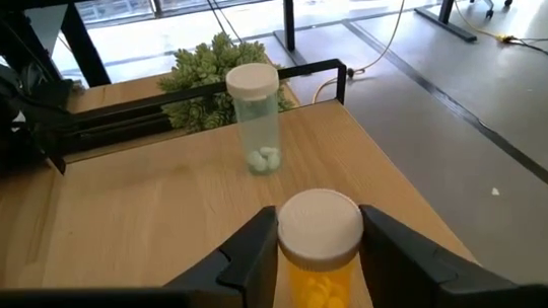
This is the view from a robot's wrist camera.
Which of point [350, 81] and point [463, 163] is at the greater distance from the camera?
point [350, 81]
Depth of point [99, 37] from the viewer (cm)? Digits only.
294.7
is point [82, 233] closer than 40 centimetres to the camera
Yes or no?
Yes
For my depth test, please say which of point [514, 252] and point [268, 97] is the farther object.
point [514, 252]
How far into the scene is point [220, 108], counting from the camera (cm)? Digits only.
34.7
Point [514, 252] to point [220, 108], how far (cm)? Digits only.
132.4
